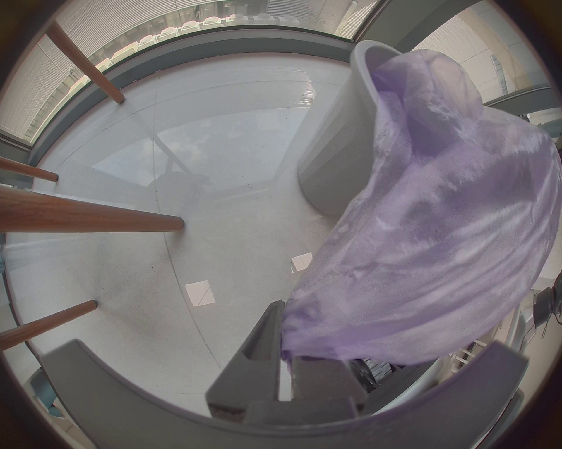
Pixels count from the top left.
- Depth reading at the surface at (274, 134)? [millimetres]
- 297 mm
- Between the surface at (274, 134) and the surface at (257, 243), how far is it? [millimetres]
- 231 mm
- Find the distance between the surface at (161, 345) and the camera. [millimetres]
- 243 mm
- Estimate how far from the lens the surface at (163, 328) is. [millimetres]
- 246 mm
- Is the separation between the surface at (217, 133) and the camera under 150 mm?
- no
- Depth estimate for the surface at (224, 262), please. [millimetres]
- 280 mm
- What's the camera depth reading for the surface at (257, 243)? [millimetres]
- 293 mm
